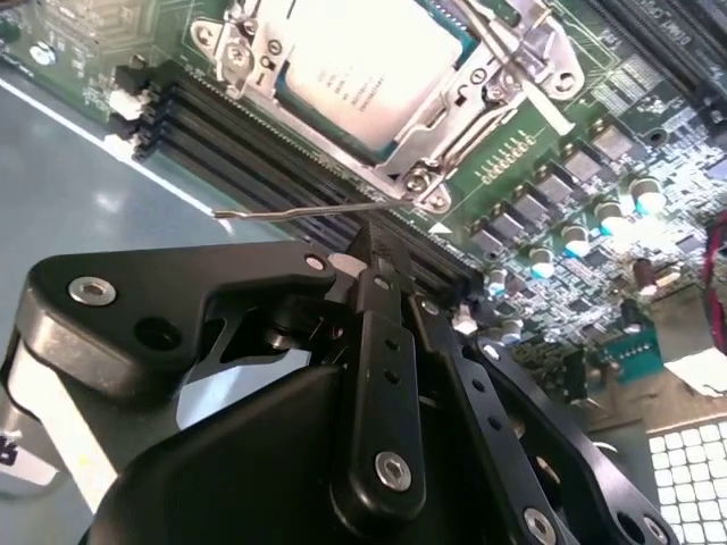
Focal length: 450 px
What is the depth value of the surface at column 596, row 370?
19.8 cm
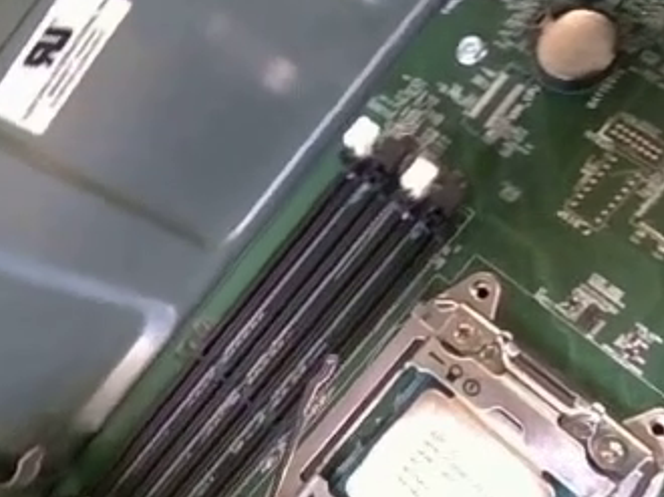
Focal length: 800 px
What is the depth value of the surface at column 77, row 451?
24.3 cm
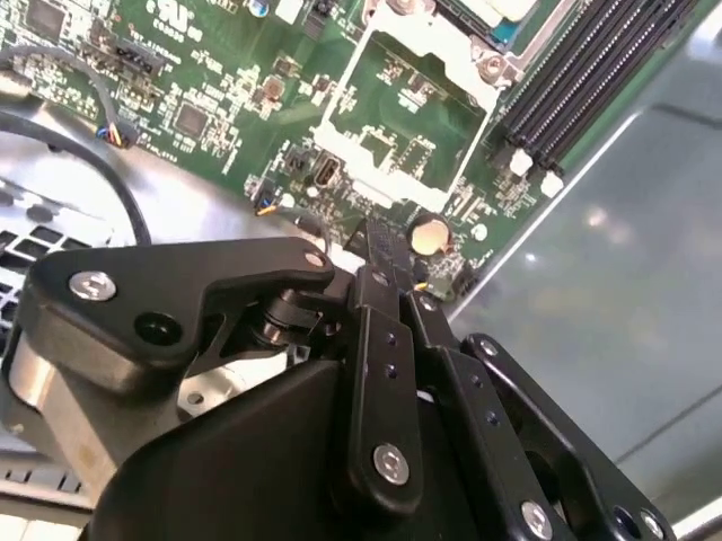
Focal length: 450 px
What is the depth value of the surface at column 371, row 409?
7.2 cm
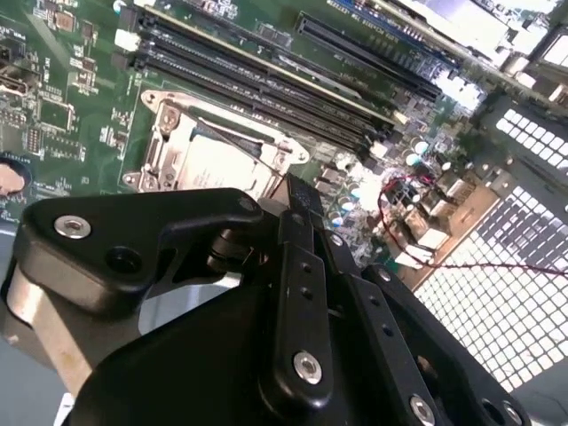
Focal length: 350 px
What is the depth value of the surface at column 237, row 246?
11.0 cm
